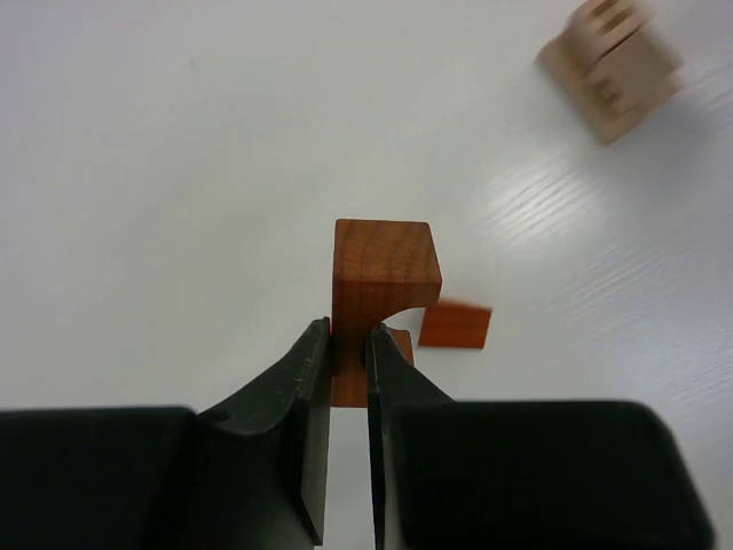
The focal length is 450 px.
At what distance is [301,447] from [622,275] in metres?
0.275

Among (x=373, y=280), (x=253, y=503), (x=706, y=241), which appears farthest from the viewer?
(x=706, y=241)

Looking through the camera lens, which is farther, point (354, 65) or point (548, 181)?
point (354, 65)

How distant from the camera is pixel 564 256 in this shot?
29.3cm

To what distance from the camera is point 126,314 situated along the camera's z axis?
0.368 meters

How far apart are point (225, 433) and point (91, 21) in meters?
0.441

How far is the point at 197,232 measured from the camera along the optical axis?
1.147 ft

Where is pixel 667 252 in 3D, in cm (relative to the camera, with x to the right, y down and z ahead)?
(18.7, -1.4, 28.0)

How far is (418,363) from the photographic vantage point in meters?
0.318

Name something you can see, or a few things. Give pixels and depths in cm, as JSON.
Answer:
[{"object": "reddish-brown arch block", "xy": [386, 267], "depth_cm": 12.3}, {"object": "white table", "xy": [173, 138], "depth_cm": 34.9}, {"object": "reddish-brown wedge", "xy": [455, 324], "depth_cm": 29.1}]

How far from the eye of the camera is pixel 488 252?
0.304m

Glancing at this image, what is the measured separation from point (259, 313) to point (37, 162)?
0.239 m

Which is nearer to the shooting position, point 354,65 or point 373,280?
point 373,280

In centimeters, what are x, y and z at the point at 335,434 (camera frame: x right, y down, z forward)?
(-2.7, 11.9, 33.5)

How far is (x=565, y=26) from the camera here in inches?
11.11

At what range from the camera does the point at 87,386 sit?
381 mm

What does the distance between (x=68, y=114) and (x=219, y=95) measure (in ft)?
0.459

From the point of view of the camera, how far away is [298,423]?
0.241 feet
